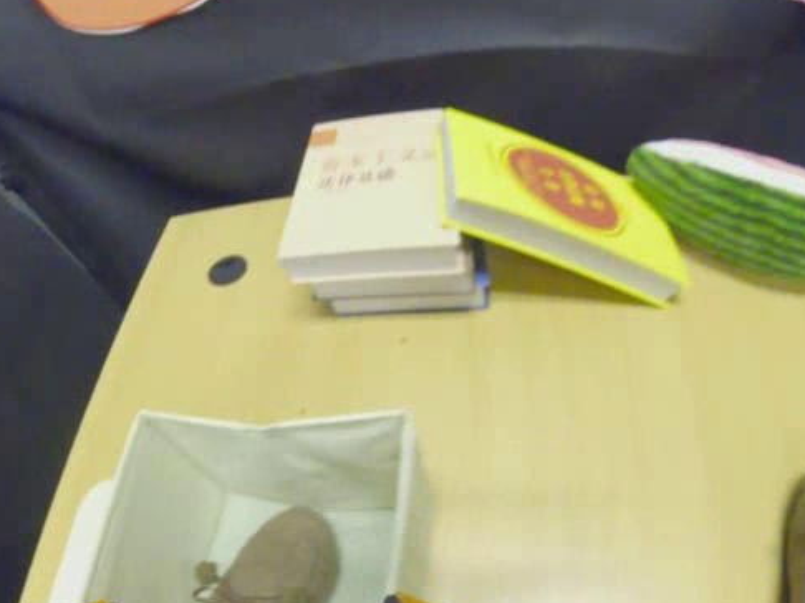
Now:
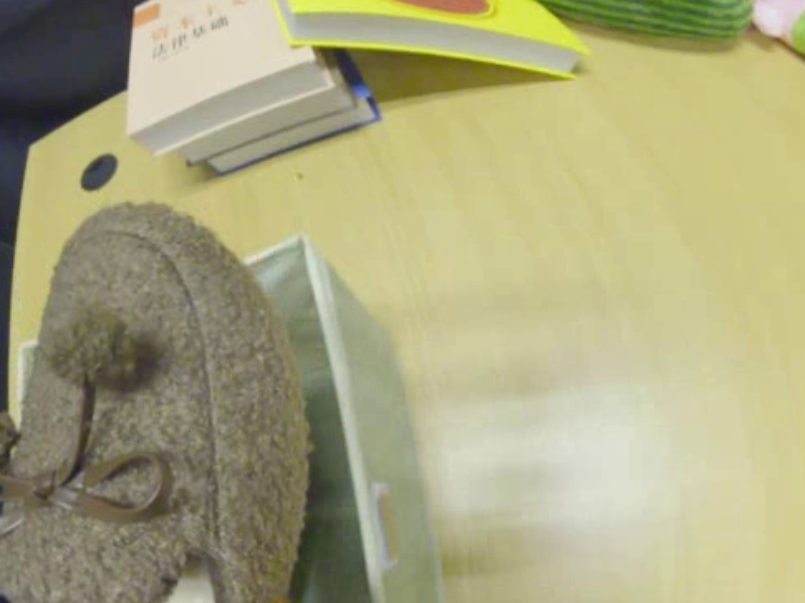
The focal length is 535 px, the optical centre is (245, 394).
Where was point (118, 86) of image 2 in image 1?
[270, 195]
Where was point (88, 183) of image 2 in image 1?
[215, 277]
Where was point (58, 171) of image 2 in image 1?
[190, 254]
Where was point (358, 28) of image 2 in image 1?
[503, 224]
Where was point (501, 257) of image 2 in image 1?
[542, 458]
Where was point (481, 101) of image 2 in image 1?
[577, 313]
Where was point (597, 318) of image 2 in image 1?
[601, 528]
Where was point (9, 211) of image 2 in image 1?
[129, 270]
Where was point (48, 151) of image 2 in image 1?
[186, 230]
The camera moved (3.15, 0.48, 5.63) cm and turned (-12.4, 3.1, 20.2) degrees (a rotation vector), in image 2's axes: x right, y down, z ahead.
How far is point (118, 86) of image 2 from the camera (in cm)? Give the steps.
Same point in image 1: (270, 195)
Lens distortion: too large to triangulate
Depth: about 62.0 cm
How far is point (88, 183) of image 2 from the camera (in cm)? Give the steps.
Same point in image 1: (215, 277)
Lens distortion: too large to triangulate
Depth: about 58.1 cm
